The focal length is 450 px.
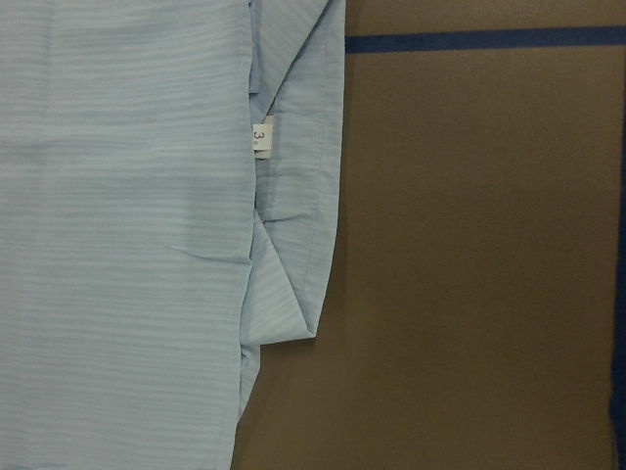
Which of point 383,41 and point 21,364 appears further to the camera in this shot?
point 21,364

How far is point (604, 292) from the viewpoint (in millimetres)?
227

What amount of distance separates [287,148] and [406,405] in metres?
0.16

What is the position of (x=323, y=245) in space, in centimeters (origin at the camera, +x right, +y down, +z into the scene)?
(0.5, 0.7, 25.5)

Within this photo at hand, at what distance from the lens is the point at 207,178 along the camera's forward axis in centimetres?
26.9

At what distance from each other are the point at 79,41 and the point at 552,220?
0.30 metres

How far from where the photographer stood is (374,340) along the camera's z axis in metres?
0.25

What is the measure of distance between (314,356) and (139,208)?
0.14 m

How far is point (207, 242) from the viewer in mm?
269

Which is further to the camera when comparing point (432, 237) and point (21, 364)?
point (21, 364)

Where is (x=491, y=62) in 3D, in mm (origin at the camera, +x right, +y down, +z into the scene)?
(95, -92, 242)

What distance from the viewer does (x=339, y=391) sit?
252 millimetres

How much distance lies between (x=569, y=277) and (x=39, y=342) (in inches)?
12.45

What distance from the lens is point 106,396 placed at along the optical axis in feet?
0.92

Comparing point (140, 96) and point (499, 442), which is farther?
point (140, 96)

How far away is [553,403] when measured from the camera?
0.23m

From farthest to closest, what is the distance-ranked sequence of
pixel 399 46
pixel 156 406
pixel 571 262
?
pixel 156 406, pixel 399 46, pixel 571 262

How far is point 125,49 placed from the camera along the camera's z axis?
0.935ft

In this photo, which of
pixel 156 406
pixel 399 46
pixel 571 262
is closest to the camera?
pixel 571 262

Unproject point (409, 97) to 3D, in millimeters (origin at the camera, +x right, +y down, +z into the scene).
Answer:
(53, -75, 250)

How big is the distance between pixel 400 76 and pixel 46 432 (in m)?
0.31

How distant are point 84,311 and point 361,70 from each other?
0.22 metres

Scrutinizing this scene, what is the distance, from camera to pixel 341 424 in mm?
251
